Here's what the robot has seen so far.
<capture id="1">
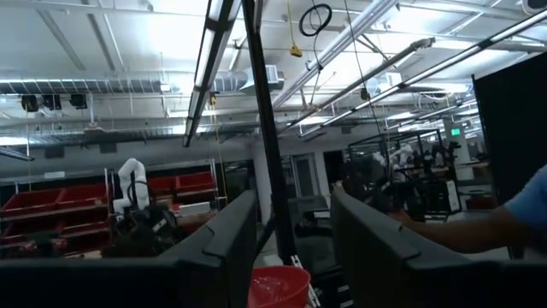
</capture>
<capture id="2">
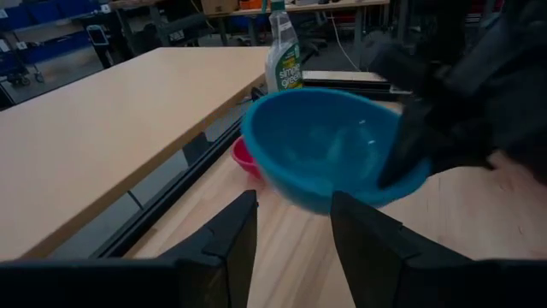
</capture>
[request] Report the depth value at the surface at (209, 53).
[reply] 3.5 ft
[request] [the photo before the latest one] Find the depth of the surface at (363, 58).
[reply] 13.1 ft
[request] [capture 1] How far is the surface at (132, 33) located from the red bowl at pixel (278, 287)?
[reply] 10.4 ft
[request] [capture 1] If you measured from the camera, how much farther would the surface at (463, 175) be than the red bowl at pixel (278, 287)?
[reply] 12.9 ft
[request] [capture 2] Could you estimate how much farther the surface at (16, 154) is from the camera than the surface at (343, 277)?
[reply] 1.0 ft
